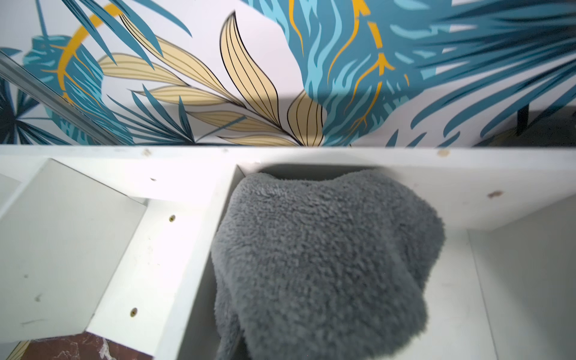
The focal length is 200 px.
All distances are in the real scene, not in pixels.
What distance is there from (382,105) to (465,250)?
287 millimetres

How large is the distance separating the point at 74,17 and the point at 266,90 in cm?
35.2

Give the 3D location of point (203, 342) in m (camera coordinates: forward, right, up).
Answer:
(0.108, -0.042, -0.082)

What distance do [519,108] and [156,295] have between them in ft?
1.97

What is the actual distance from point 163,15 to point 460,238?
0.48m

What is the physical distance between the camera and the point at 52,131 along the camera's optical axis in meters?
0.55

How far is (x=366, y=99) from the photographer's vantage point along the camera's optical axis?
1.267 feet

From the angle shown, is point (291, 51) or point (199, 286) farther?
point (291, 51)

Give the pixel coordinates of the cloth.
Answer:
(328, 259)

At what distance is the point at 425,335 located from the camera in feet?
0.52

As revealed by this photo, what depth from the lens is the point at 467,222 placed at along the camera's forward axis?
0.15 m

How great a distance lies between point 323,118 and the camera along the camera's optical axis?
0.44 m

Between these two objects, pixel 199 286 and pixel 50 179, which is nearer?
pixel 199 286

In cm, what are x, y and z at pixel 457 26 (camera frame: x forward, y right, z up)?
(26.9, 23.4, 18.8)

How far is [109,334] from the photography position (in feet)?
0.69

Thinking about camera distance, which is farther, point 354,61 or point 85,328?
point 354,61

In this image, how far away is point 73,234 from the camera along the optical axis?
0.671ft

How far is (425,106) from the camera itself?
1.225ft
